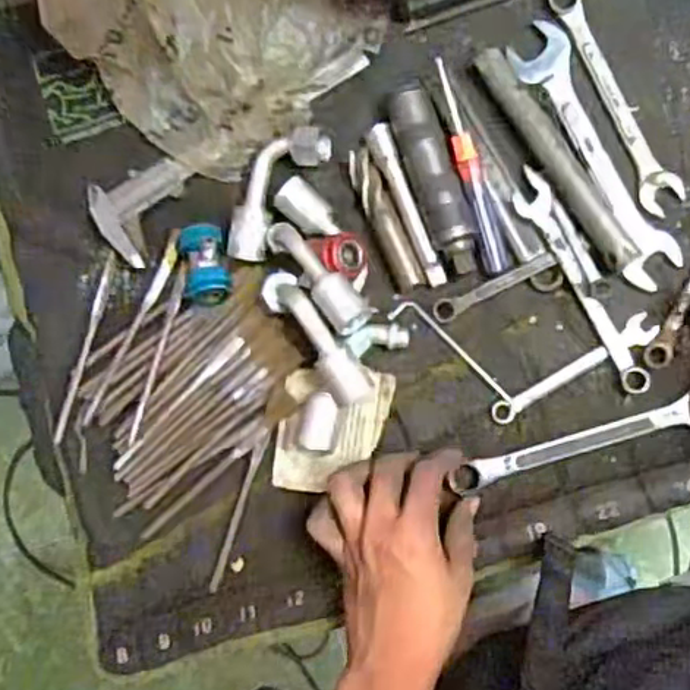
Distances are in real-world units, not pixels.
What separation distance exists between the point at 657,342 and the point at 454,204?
6.60 inches

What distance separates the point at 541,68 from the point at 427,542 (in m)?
0.335

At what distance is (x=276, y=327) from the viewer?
1.993 feet

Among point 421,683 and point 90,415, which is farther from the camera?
point 90,415

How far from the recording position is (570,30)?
0.573 meters

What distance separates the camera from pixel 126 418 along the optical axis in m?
0.612

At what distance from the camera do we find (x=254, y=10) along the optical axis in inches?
23.43

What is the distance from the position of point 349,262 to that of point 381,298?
0.047m

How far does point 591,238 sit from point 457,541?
0.725 ft

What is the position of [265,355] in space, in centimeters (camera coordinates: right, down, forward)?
(-5.4, 0.7, 60.8)

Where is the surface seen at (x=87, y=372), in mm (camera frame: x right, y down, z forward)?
(-180, 20, 625)

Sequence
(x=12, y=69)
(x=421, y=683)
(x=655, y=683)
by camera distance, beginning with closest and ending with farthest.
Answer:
(x=655, y=683), (x=421, y=683), (x=12, y=69)

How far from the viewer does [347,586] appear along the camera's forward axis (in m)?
0.529

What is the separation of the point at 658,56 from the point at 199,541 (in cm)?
46.8

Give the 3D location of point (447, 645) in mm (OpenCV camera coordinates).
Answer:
(62, 181, 500)

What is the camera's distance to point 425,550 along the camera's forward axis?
0.495 meters

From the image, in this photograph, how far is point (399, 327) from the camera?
0.581 m

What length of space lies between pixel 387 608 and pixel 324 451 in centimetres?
11.8

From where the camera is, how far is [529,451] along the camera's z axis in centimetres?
56.5

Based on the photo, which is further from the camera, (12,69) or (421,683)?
(12,69)

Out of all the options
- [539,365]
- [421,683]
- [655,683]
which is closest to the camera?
[655,683]

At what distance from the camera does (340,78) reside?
1.972ft

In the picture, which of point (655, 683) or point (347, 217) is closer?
point (655, 683)
